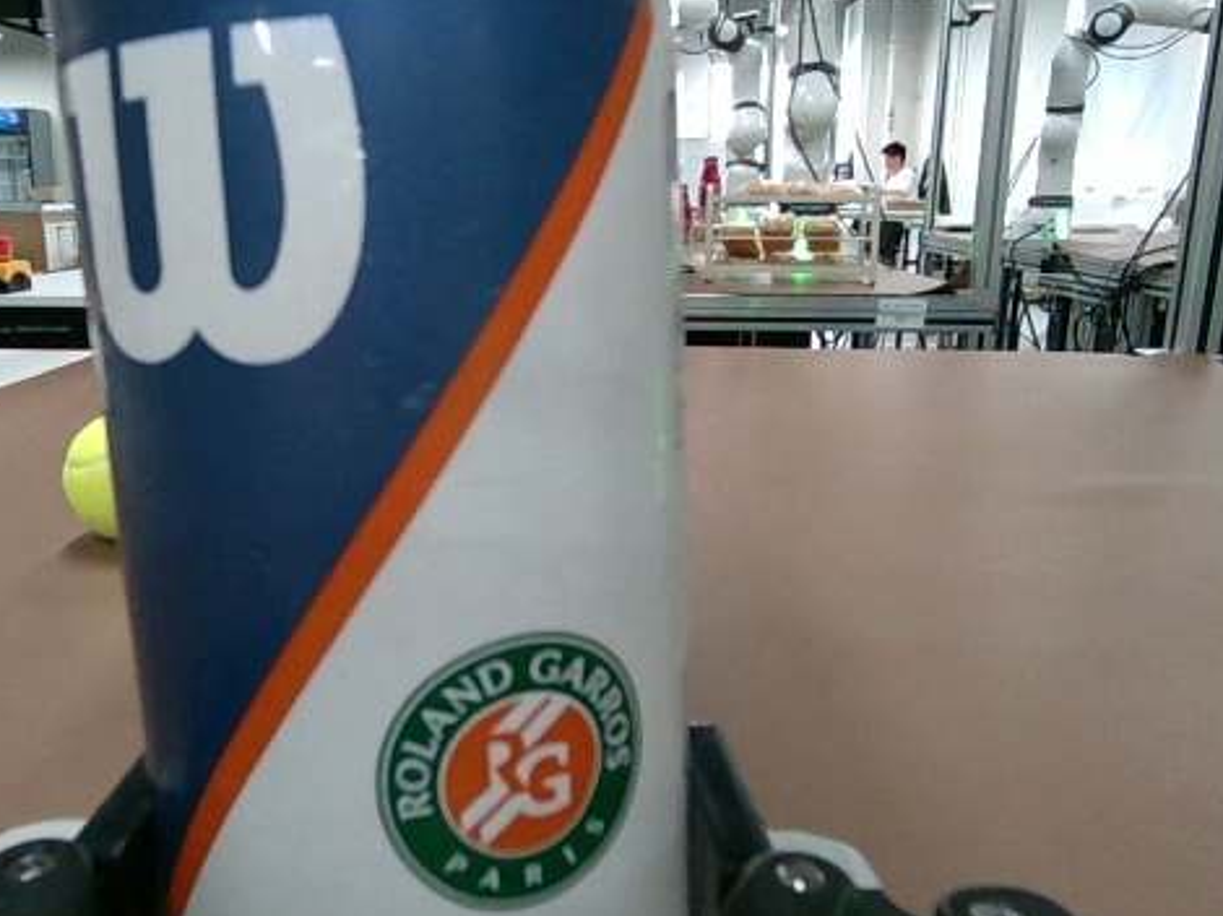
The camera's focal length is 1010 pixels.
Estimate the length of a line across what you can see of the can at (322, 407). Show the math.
Physical size ≈ 6.3 cm
Opposite edges: (107, 411), (674, 403)
Apparent size = sqrt((674 - 107)^2 + (411 - 403)^2) = 567 px
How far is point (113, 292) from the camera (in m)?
0.105
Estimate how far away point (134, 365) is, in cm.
10.5
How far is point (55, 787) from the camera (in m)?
0.309
